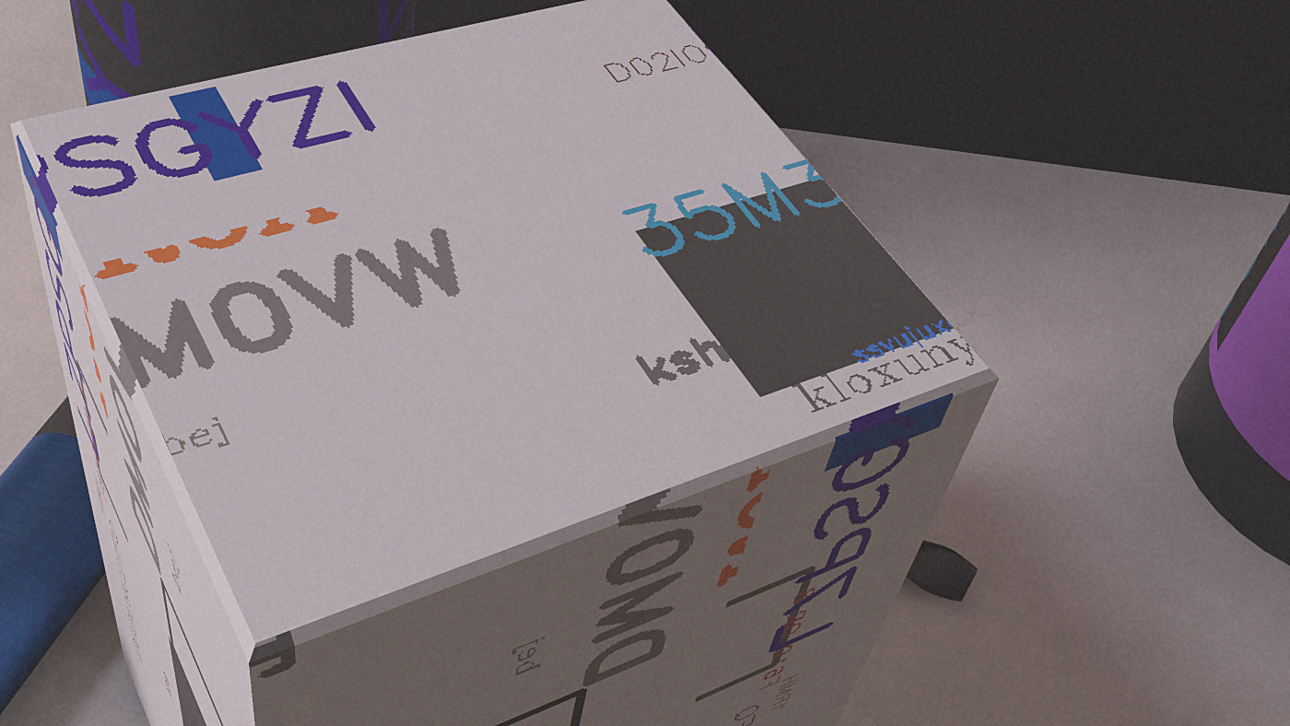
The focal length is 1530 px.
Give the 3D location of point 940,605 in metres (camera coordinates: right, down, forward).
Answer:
(0.043, 0.036, 0.224)

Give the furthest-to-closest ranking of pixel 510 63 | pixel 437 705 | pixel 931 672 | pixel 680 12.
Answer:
pixel 680 12 → pixel 931 672 → pixel 510 63 → pixel 437 705

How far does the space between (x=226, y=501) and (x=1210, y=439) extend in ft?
0.59

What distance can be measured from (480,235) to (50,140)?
0.125 feet

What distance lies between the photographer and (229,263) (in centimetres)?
12.5

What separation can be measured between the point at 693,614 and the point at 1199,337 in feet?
0.56

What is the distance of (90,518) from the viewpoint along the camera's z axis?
19.6cm

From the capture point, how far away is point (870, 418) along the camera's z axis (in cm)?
12.4

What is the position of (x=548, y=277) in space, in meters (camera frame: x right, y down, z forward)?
(-0.008, -0.007, 0.129)

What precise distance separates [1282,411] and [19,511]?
17.7 centimetres

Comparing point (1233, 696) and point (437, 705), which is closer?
point (437, 705)

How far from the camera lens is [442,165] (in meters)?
0.14

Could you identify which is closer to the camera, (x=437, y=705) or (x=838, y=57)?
(x=437, y=705)

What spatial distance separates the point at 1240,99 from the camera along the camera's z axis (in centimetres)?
28.6

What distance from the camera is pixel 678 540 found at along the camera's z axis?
0.398 feet

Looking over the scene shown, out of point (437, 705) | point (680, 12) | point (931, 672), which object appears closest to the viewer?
point (437, 705)

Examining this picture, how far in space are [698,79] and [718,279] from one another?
2.8cm

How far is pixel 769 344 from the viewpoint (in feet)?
0.42

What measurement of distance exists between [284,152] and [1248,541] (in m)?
0.17

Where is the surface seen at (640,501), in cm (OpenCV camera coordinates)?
(0.0, 1.0, 11.5)

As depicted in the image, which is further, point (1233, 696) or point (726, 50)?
point (726, 50)

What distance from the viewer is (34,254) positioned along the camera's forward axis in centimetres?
24.6

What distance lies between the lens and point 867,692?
213 mm
